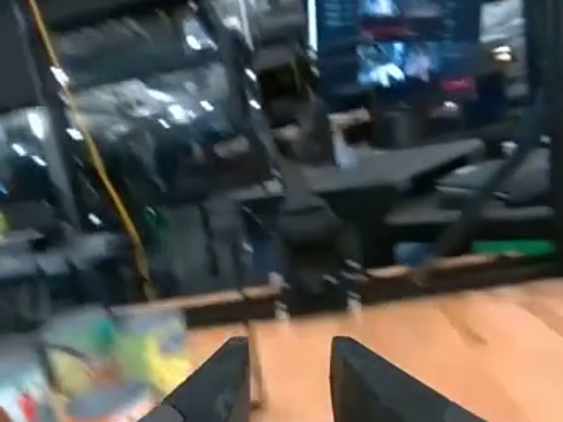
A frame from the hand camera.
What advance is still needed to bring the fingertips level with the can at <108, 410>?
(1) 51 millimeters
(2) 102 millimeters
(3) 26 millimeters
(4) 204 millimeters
4
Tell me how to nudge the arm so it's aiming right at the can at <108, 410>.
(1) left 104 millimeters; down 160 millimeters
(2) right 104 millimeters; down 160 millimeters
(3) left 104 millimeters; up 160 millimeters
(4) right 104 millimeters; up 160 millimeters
1
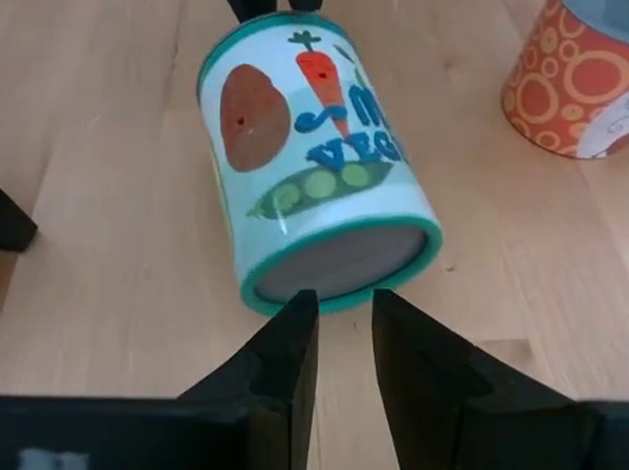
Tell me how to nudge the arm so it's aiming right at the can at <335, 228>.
left 2 millimeters; up 19 millimeters
